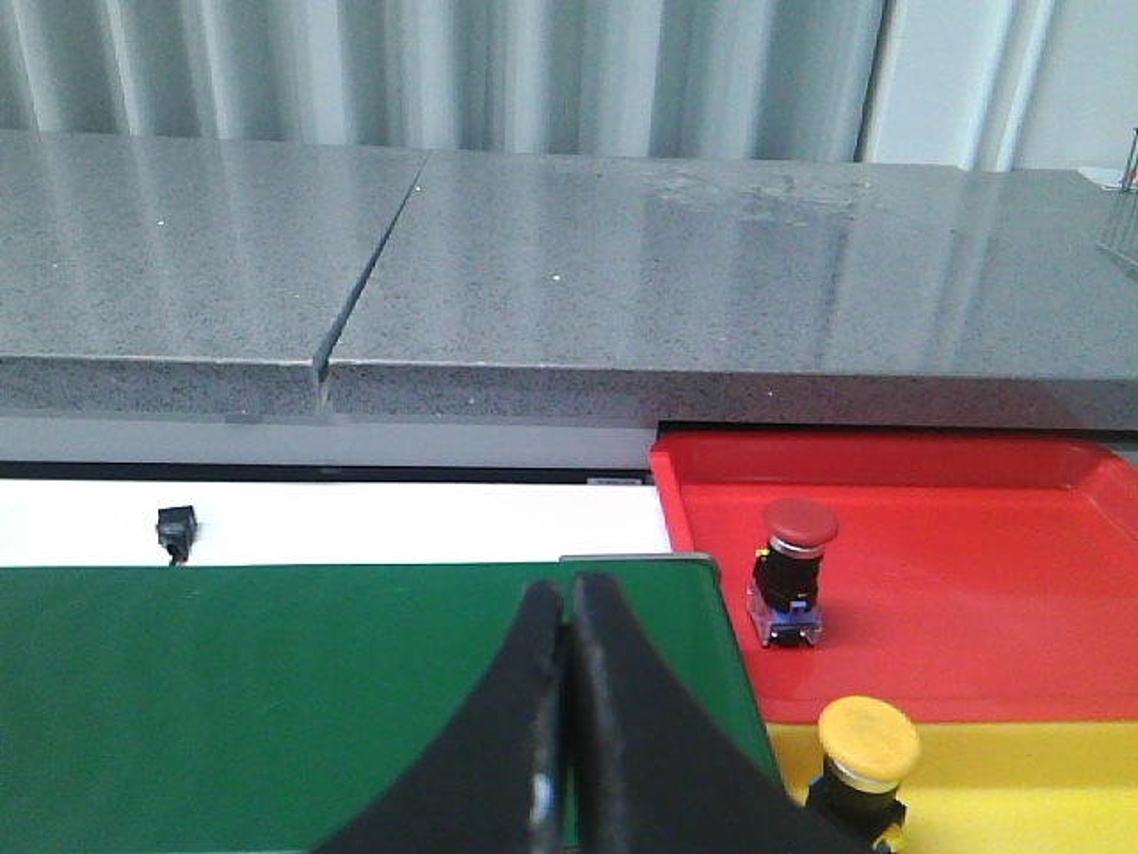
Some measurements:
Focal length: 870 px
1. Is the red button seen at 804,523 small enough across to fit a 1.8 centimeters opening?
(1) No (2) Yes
1
